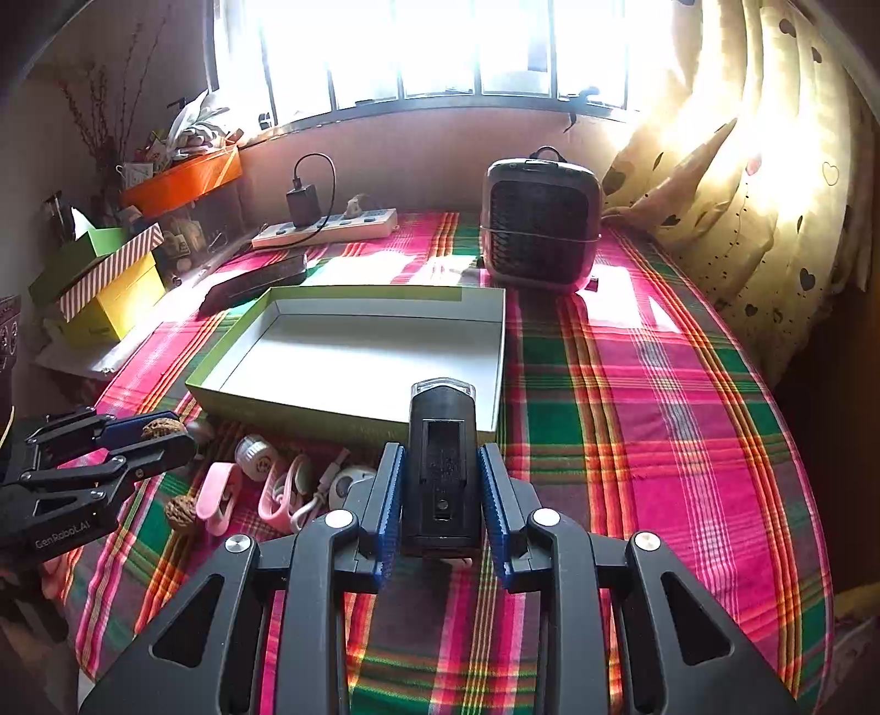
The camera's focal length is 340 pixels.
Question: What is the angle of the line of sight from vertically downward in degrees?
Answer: 49 deg

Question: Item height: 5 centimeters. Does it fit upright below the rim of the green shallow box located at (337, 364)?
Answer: No

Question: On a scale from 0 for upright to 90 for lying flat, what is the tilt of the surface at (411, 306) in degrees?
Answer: 5 deg

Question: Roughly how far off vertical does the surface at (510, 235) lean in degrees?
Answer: 4 deg

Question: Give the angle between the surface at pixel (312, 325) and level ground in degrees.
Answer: 2 deg

